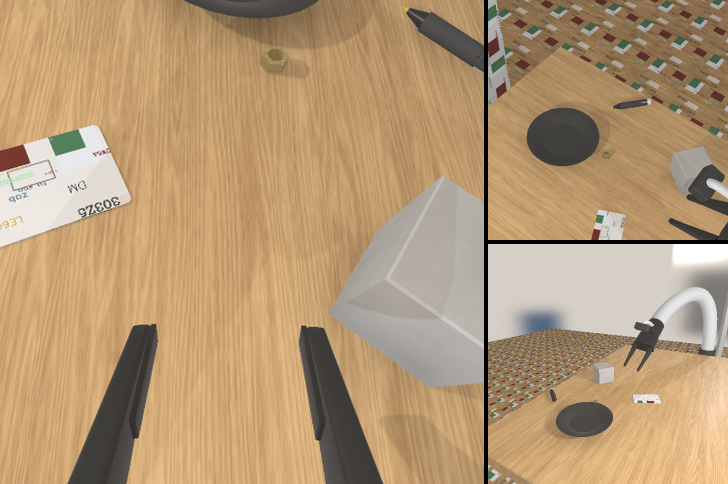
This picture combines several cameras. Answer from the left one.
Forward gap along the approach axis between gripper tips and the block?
2.2 centimetres
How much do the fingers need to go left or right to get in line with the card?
left: 10.5 centimetres
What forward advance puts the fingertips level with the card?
9.1 centimetres
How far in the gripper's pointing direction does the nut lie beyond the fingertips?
19.9 centimetres
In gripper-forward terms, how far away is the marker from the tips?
22.8 centimetres
